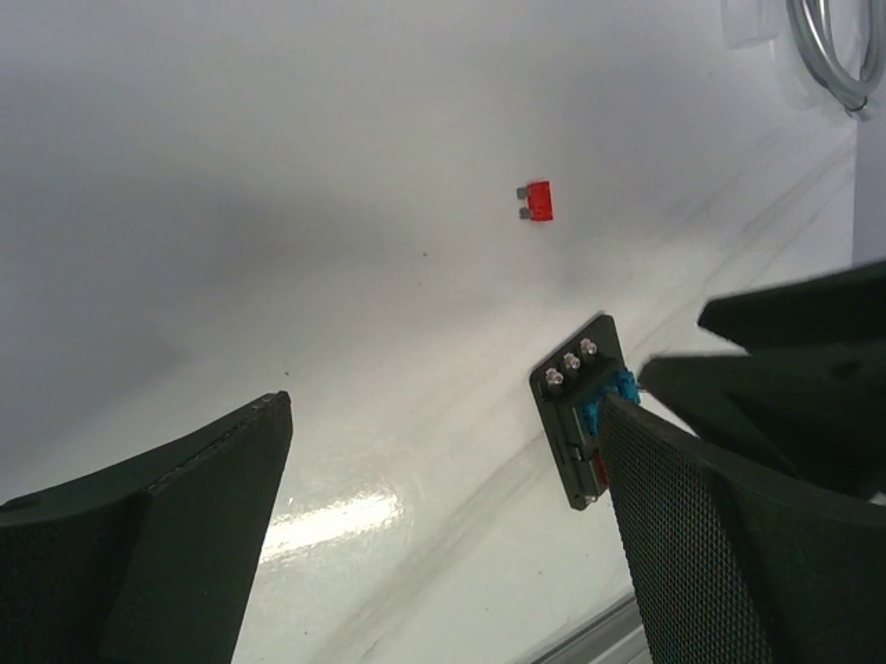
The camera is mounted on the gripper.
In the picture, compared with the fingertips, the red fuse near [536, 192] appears higher.
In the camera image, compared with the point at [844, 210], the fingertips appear lower.
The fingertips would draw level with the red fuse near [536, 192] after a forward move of 5.2 inches.
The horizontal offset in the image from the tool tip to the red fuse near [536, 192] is 2.0 inches right.
